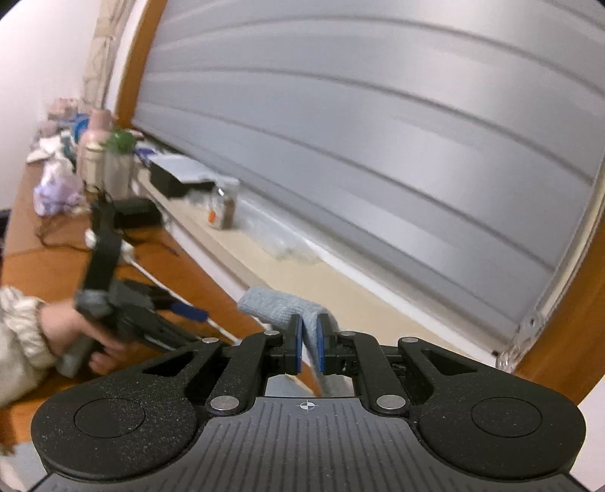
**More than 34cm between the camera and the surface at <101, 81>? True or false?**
True

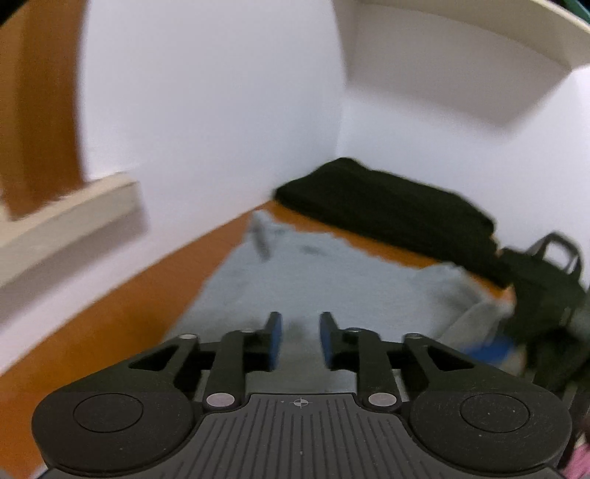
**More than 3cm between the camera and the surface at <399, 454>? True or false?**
True

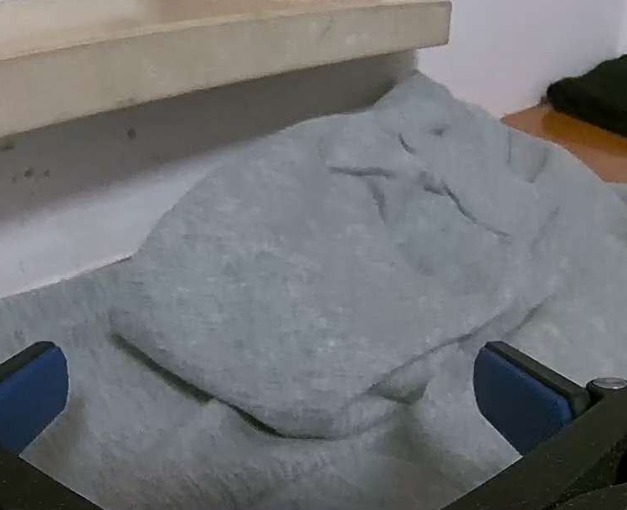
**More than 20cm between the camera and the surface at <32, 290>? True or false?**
True

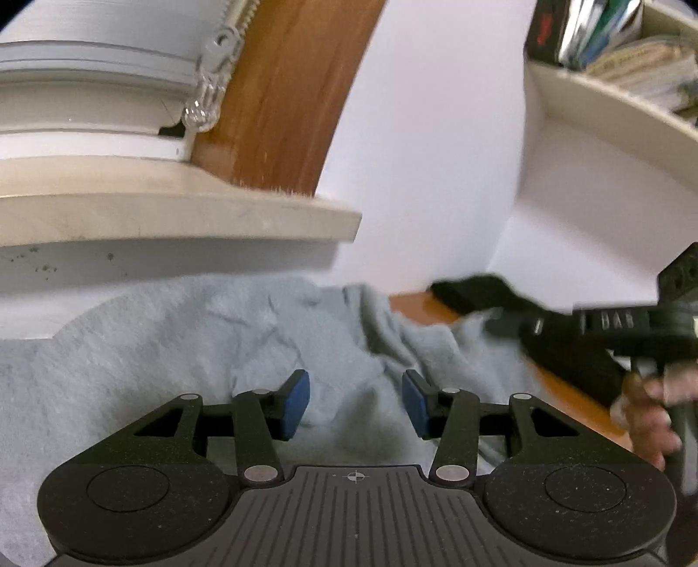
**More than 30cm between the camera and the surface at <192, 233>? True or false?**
False

